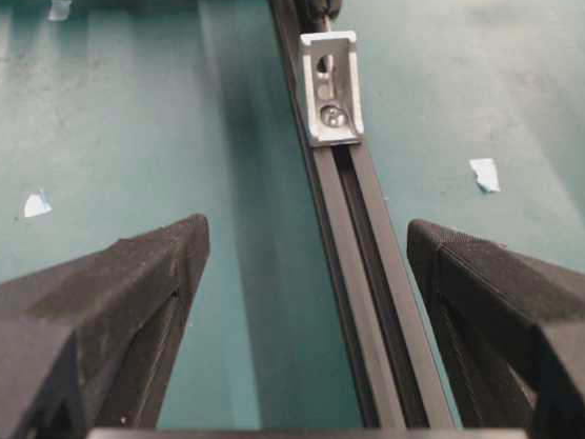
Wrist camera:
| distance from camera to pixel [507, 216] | 10.3in. |
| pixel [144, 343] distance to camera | 5.0in. |
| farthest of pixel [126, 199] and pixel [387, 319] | Pixel [126, 199]. |
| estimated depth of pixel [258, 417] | 8.1in. |
